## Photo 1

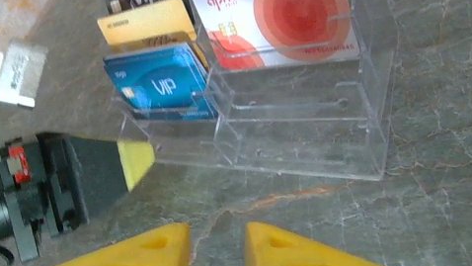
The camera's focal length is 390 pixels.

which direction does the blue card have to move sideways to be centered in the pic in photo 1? Right
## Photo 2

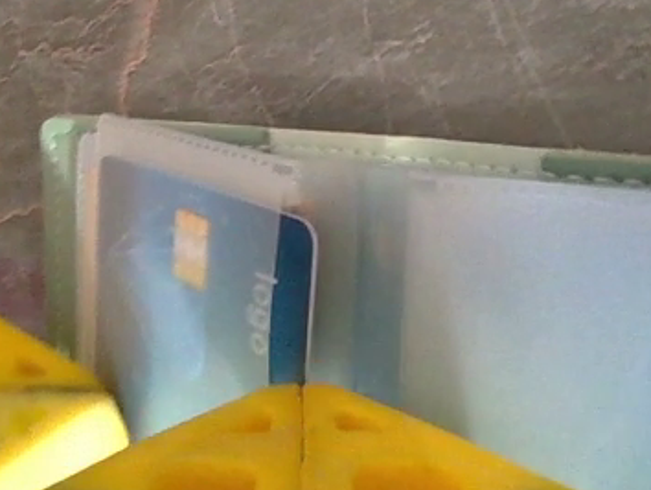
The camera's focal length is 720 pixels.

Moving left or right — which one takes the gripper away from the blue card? Right
